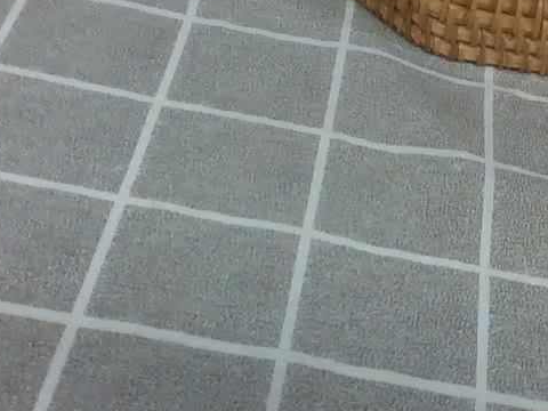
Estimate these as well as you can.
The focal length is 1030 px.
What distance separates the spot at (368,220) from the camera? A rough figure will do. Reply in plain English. Depth: 0.28 metres.
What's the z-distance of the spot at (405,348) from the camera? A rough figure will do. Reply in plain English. Roughly 0.25 metres from the viewpoint.
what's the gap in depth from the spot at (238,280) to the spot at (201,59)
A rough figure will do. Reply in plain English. 0.06 metres.
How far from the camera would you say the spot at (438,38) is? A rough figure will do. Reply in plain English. 0.33 metres.
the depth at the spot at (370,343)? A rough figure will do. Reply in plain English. Around 0.25 metres.
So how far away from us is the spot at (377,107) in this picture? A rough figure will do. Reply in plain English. I'd say 0.31 metres.
